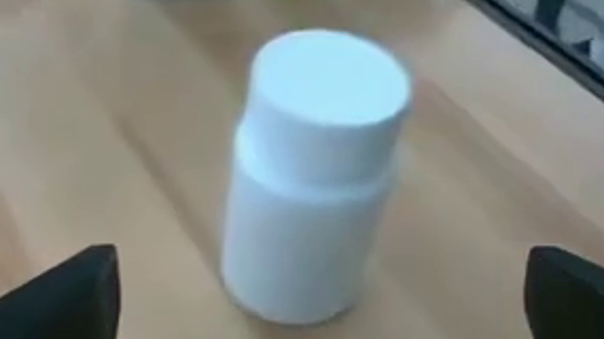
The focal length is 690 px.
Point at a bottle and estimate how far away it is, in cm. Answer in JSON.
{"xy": [331, 87], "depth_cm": 15.0}
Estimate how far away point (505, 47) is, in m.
0.306
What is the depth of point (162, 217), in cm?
20.9
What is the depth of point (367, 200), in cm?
15.7
